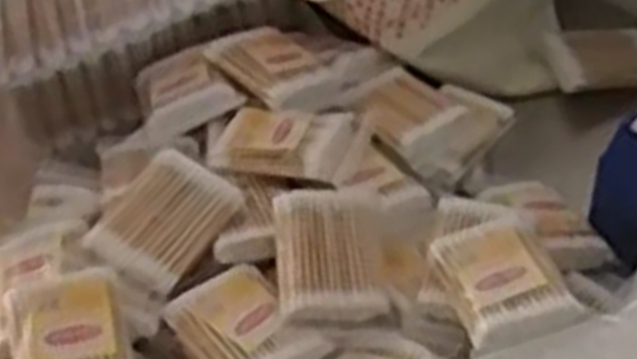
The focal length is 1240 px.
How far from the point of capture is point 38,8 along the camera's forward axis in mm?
749

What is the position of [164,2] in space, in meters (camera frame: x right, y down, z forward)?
(-0.097, -0.111, 0.789)

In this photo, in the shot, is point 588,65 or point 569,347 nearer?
point 569,347

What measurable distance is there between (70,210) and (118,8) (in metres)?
0.139

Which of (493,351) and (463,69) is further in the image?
(463,69)

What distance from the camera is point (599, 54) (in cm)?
82.2

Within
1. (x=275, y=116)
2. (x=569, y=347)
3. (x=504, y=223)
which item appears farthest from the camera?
(x=275, y=116)

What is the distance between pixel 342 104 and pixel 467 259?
0.513 feet

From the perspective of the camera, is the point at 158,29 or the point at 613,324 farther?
the point at 158,29

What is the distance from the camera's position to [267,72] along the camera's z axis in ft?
2.495

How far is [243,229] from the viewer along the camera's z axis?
0.680m

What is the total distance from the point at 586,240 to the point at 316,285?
0.528 ft

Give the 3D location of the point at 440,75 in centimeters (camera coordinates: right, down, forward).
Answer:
(8.0, -6.8, 81.3)

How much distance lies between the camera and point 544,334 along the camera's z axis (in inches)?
24.21

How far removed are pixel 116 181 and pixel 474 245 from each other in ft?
0.697

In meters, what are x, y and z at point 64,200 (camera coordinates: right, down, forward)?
(-0.148, 0.013, 0.726)

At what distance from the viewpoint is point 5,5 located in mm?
736

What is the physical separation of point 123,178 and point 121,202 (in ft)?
0.129

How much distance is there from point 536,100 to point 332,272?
0.244 meters

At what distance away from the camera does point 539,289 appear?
62.9 centimetres

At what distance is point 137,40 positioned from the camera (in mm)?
803

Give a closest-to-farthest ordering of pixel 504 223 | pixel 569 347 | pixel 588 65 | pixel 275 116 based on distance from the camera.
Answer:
pixel 569 347 < pixel 504 223 < pixel 275 116 < pixel 588 65

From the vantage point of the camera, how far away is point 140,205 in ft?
2.230
